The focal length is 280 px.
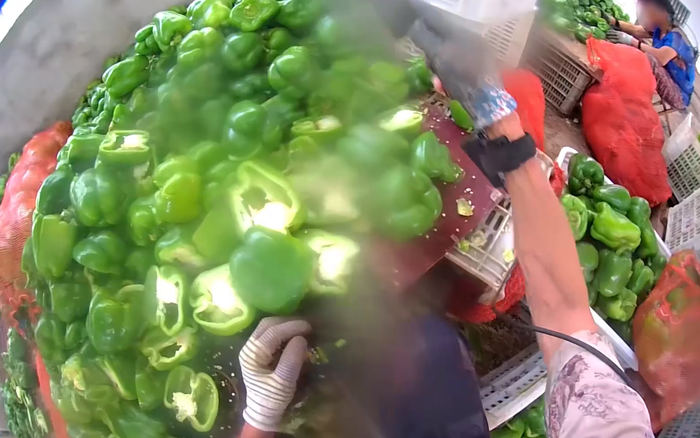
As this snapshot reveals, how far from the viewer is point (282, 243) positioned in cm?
31.9

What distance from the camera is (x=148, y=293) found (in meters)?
0.312

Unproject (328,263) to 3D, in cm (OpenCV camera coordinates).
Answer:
(-2.6, 5.4, 33.5)

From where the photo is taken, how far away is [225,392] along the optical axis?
31.2 centimetres

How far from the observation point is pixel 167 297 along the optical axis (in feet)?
1.016

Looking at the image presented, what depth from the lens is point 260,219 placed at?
333 mm

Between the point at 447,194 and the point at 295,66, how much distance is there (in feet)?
1.004

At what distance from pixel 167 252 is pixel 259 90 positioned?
0.308 meters

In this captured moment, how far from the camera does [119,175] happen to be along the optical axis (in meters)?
0.378

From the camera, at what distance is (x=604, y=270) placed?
0.371m

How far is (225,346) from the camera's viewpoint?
0.343m

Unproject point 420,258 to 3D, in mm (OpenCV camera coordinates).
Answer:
(99, 55, 381)

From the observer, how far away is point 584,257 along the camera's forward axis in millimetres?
409

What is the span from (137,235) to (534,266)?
0.508 m

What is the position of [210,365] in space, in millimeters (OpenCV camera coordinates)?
(-208, 209, 330)
